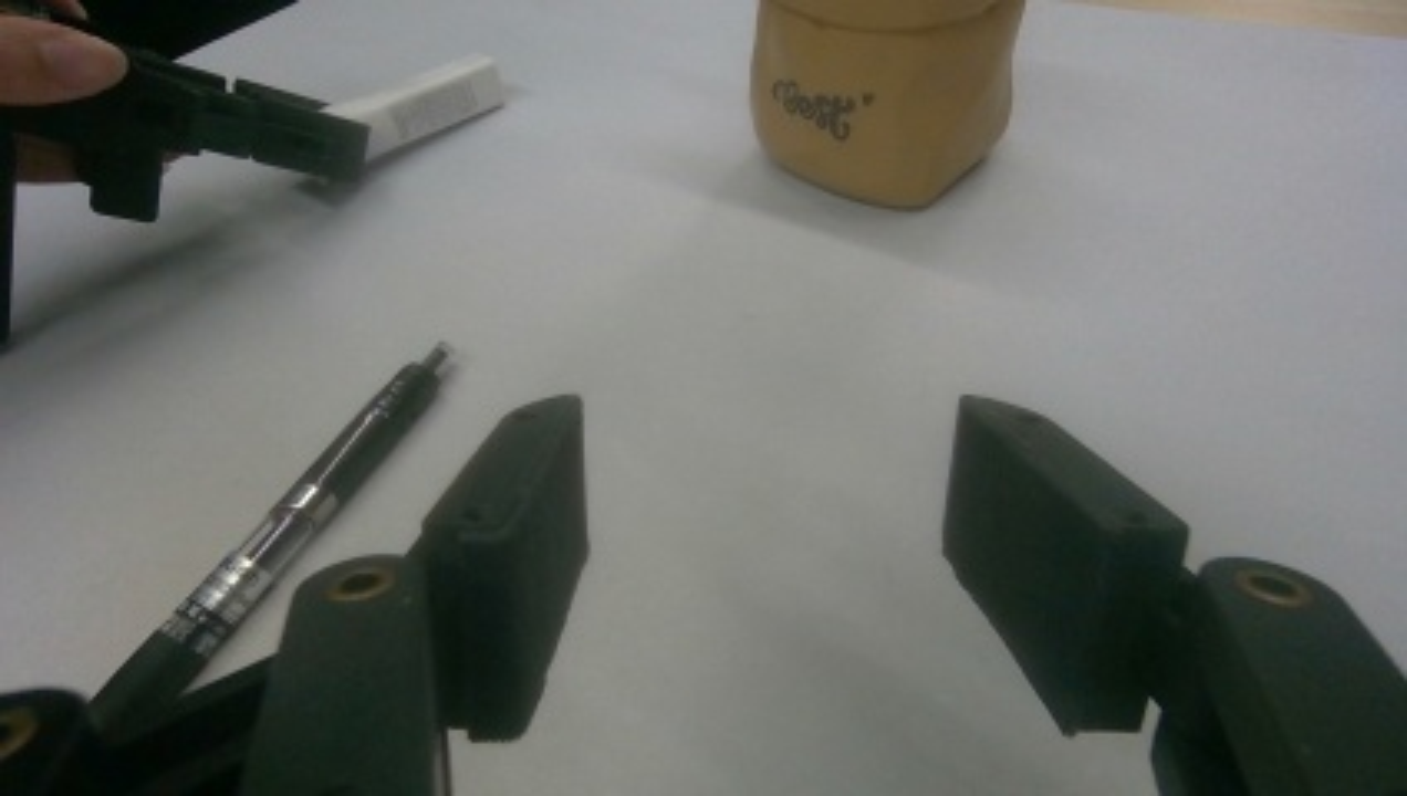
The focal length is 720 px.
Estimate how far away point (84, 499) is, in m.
0.200
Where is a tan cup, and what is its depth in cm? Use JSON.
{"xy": [881, 101], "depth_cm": 20.7}
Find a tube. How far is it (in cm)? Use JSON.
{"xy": [436, 101], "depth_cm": 31.2}
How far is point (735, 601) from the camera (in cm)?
15.4
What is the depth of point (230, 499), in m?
0.192
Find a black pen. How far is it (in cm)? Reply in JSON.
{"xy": [316, 489], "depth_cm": 17.8}
